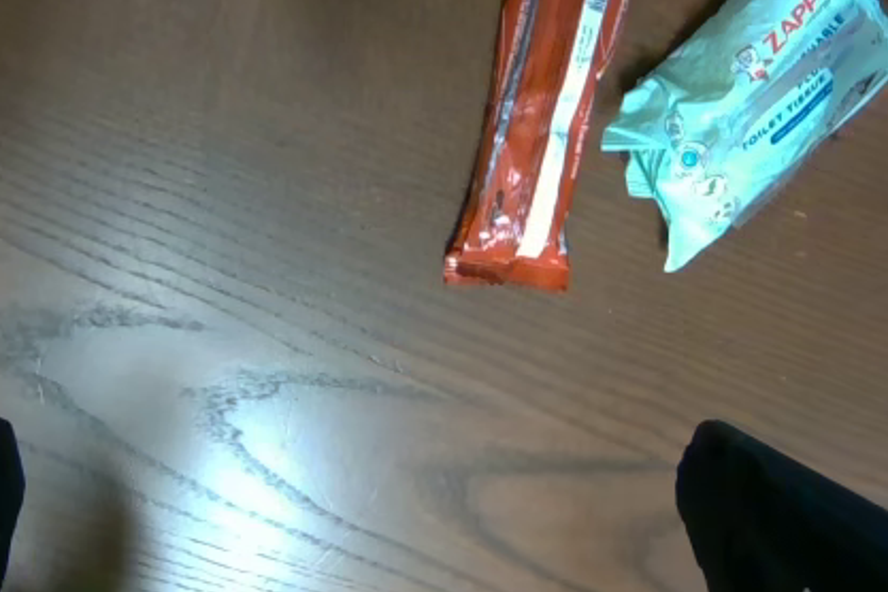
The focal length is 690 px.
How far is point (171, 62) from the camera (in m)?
0.271
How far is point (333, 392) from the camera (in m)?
0.302
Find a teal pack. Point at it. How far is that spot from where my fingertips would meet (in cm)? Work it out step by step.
Where the fingertips would meet: at (340, 459), depth ≈ 9.5 cm
Teal pack: at (795, 54), depth ≈ 24.4 cm
Forward = object depth - fingertip depth = 24.4 - 9.5 = 14.9 cm
Right of the fingertips ≈ 16.0 cm
Down from the fingertips ≈ -9.1 cm
Total distance = √(forward² + right² + down²) = √(14.9² + 16.0² + (-9.1)²) = 23.7 cm
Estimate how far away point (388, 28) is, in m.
0.274
